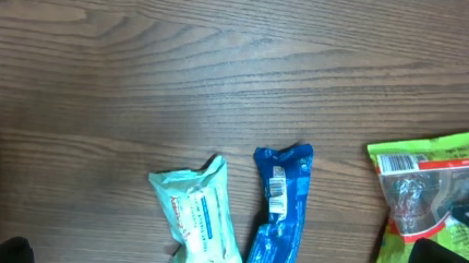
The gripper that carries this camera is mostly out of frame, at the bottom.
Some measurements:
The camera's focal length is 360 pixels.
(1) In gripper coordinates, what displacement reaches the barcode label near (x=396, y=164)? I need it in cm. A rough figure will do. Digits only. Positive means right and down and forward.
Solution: [+20, +13, +27]
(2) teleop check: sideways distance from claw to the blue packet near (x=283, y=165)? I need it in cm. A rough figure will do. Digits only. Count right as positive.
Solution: +7
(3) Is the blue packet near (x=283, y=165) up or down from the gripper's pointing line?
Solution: down
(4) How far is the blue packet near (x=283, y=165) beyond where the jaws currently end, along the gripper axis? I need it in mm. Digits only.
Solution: 242
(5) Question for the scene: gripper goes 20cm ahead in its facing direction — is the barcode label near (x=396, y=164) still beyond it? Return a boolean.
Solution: True
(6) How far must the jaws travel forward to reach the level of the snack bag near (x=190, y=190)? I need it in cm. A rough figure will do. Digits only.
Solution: 21
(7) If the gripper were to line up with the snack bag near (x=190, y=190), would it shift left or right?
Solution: left
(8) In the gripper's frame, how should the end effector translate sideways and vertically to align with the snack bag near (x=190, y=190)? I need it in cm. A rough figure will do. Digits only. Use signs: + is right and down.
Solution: [-2, +13]
